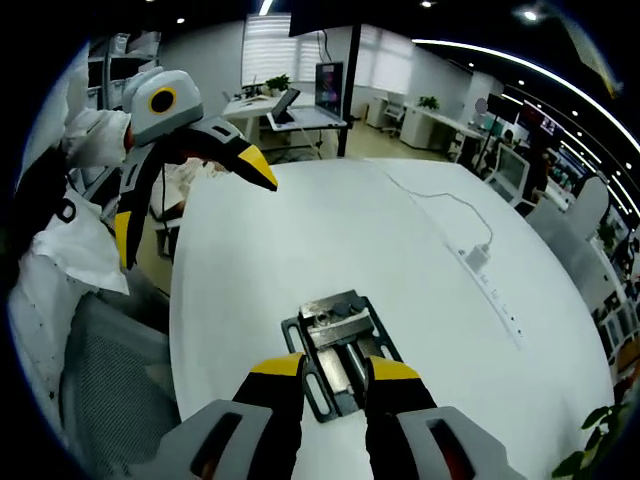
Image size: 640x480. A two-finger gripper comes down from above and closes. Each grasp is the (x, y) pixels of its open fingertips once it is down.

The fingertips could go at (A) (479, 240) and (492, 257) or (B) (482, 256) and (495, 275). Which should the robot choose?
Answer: A

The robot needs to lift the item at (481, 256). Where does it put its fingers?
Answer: [[475, 242], [493, 257]]

